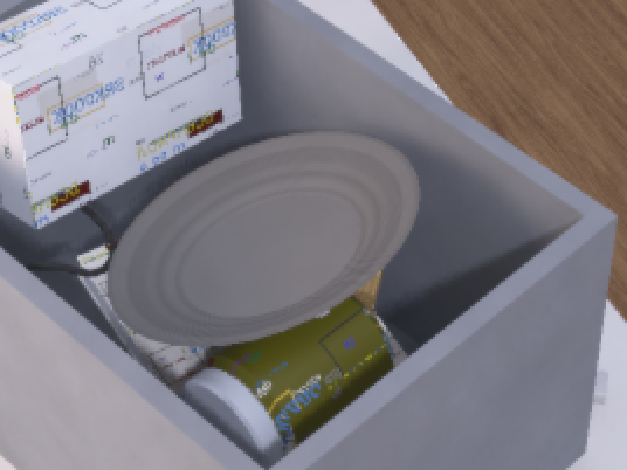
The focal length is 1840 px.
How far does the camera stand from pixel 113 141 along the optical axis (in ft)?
3.60

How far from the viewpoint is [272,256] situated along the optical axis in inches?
40.98

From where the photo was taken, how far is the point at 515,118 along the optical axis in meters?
2.65

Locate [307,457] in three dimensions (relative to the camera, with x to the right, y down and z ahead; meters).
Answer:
(-0.003, 0.108, 0.888)

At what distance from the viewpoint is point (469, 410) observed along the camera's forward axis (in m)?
0.98

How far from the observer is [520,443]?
3.487ft

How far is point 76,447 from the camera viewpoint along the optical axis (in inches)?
41.02

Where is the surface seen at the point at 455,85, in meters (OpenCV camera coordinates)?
(0.207, -0.219, 2.697)

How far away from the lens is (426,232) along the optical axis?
1.12 m

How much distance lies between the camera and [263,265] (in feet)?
3.40

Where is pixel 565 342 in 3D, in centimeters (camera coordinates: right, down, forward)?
(14.2, 6.1, 102.9)

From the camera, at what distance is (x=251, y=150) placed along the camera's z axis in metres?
1.11
